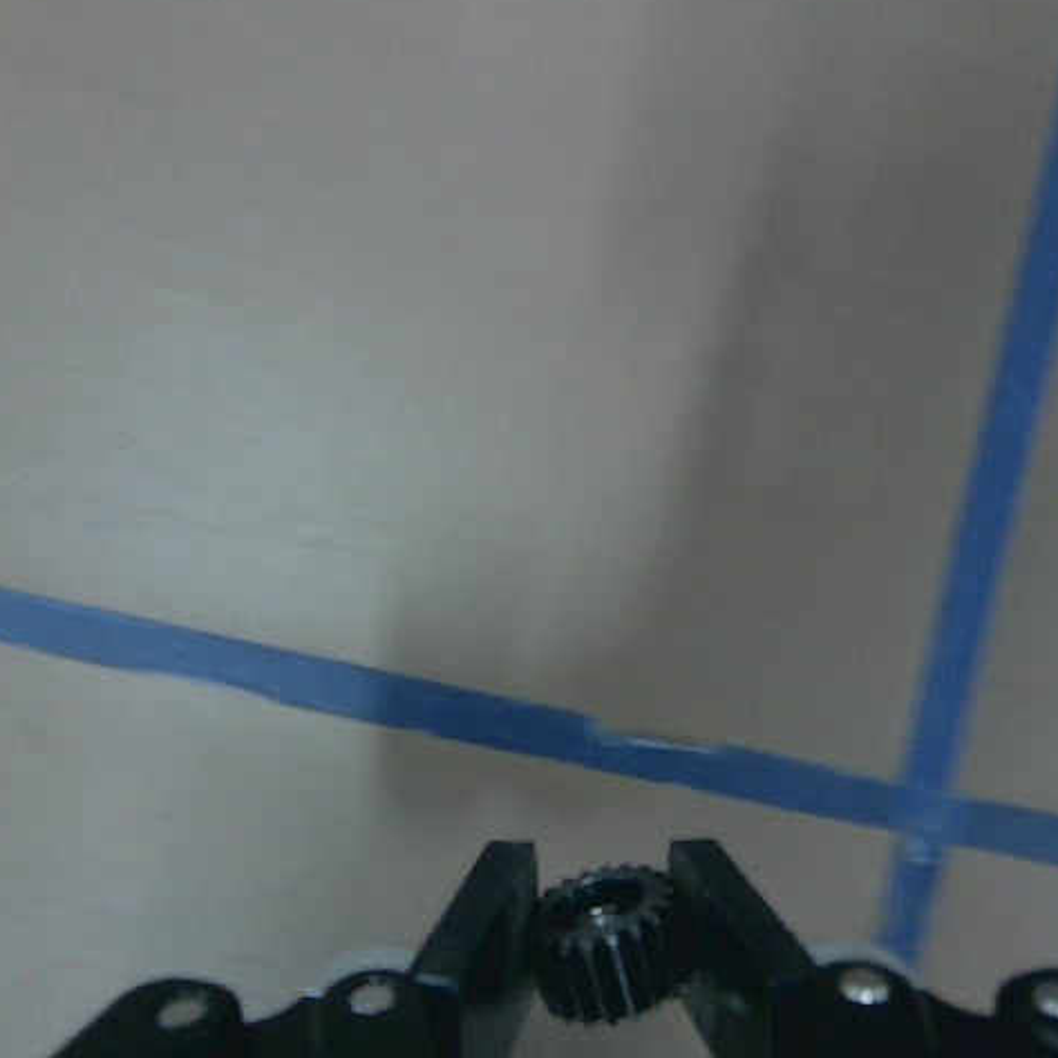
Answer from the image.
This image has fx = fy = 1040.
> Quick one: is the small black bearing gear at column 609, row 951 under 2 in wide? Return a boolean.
True
